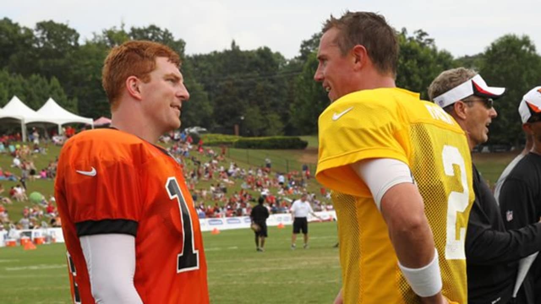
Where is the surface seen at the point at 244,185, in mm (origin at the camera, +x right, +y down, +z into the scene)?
(-1733, 2277, 57094)

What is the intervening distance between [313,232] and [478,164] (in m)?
42.6

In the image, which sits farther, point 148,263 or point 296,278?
point 296,278

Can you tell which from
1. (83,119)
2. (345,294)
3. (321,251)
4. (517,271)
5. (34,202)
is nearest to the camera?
(345,294)

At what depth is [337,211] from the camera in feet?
11.4

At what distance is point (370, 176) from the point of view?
3.08m

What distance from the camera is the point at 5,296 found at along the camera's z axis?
563 inches

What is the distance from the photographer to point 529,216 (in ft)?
15.7

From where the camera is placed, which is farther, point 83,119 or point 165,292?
point 83,119

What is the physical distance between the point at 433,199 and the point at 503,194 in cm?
167

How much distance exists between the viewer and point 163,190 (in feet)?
11.4

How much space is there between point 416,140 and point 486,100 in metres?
1.44

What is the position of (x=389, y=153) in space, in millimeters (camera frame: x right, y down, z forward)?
(434, 7, 3076)

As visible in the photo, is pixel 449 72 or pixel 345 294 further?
pixel 449 72

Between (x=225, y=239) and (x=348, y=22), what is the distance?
28.1 metres

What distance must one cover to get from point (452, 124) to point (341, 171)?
0.66 m

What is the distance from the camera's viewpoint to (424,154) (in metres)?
3.29

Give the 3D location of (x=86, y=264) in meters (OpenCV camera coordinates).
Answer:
(-0.76, 0.47, 3.48)

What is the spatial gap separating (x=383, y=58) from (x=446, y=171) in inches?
20.7

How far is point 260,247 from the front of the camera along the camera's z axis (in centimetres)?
2509

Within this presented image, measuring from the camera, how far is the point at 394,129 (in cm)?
318

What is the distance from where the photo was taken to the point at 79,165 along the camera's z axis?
334cm

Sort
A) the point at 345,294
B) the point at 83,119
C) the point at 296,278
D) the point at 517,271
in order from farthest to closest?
the point at 83,119
the point at 296,278
the point at 517,271
the point at 345,294
